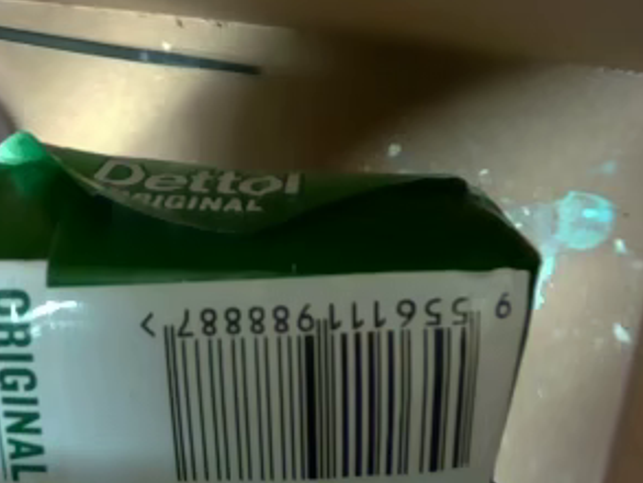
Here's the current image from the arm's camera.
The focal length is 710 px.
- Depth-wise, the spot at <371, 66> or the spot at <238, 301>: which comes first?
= spot at <238, 301>
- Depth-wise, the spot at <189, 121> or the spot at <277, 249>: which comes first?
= spot at <277, 249>
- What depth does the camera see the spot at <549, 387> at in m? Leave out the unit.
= 0.145
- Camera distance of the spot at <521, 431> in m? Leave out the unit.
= 0.147
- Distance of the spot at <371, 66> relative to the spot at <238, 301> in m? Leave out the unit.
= 0.091
